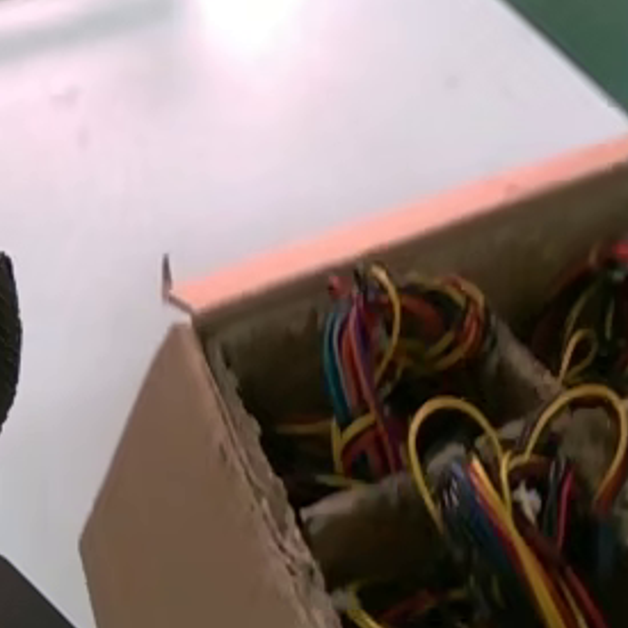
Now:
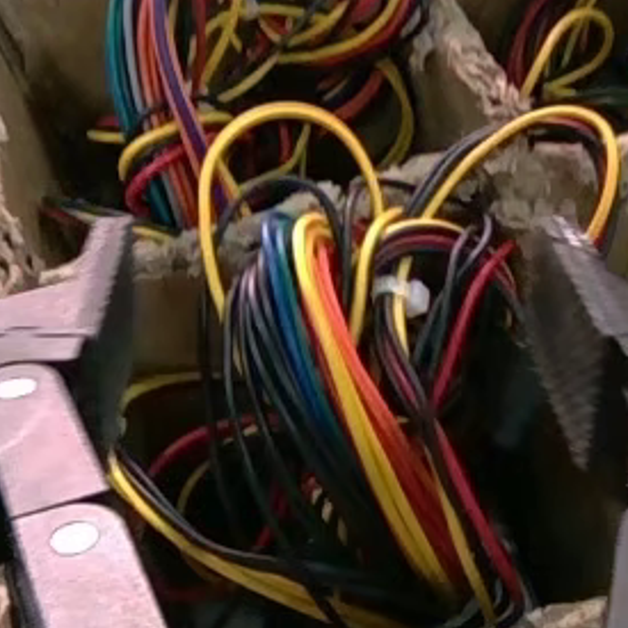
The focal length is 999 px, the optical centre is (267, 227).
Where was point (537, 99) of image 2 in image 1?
[565, 385]
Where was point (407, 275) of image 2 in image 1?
[526, 488]
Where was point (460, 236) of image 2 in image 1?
[550, 464]
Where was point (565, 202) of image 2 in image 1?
[597, 444]
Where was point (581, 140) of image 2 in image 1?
[601, 405]
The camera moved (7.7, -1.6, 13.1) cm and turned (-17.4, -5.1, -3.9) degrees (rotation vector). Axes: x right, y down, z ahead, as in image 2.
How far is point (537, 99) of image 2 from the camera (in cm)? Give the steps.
Same point in image 1: (565, 385)
Lens distortion: small
Without the rotation = (565, 385) rotated by (17.4, 5.1, 3.9) degrees = (662, 103)
Disparity in x = 662 - 537 = 125 px
Pixels from centre = 662 - 267 = 395 px
Depth = (focal length * move right - pixels from centre * move ahead) / disparity = (999 * 7.7 - 395 * 13.1) / 125 = (7692.3 - 5174.5) / 125 = 2517.8 / 125 = 20.1 cm
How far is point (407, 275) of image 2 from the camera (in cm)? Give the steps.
Same point in image 1: (526, 488)
Lens distortion: small
Without the rotation = (526, 488) rotated by (17.4, 5.1, 3.9) degrees = (605, 201)
Disparity in x = 605 - 407 = 198 px
Pixels from centre = 605 - 267 = 338 px
Depth = (focal length * move right - pixels from centre * move ahead) / disparity = (999 * 7.7 - 338 * 13.1) / 198 = (7692.3 - 4427.8) / 198 = 3264.5 / 198 = 16.5 cm
